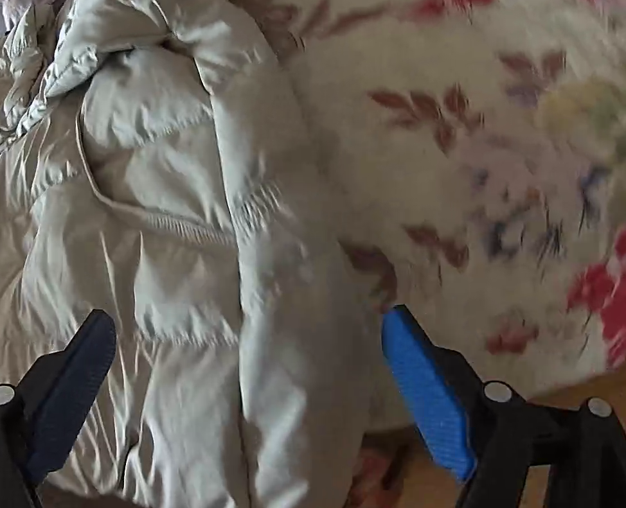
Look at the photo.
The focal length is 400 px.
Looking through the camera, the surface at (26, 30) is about 10 inches away.
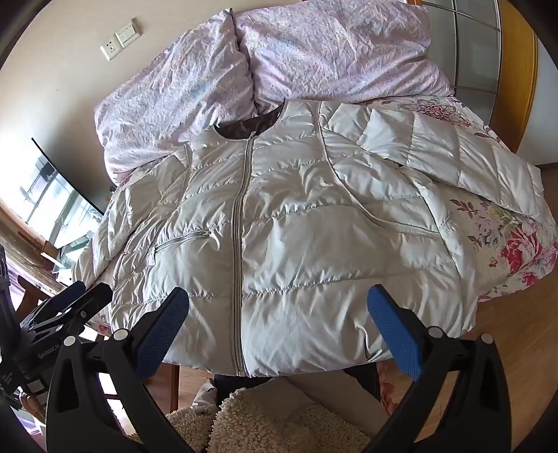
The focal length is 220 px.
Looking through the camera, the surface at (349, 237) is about 9 inches away.
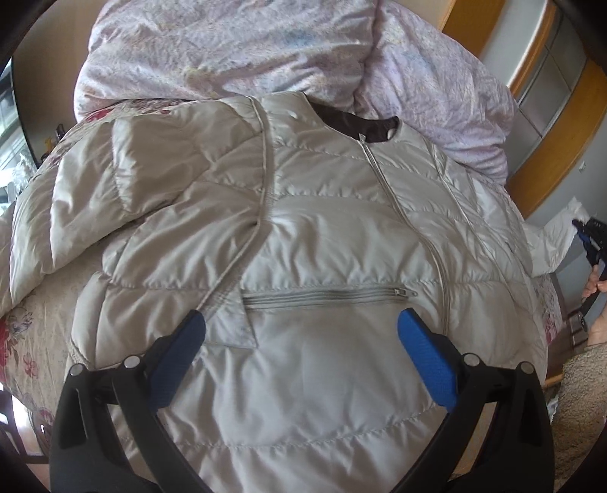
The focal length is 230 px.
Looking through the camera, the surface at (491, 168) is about 19 inches away.
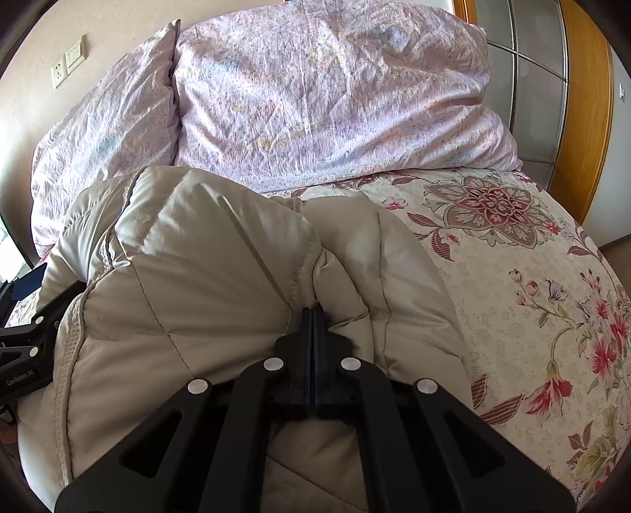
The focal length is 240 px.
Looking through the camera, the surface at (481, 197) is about 10 inches away.
